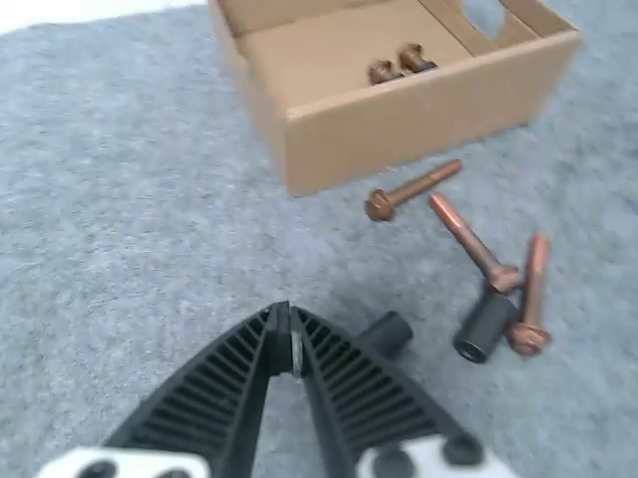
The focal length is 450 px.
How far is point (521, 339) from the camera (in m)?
0.224
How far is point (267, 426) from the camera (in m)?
0.216
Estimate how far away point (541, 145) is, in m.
0.311
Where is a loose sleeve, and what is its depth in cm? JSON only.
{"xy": [384, 334], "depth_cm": 22.3}
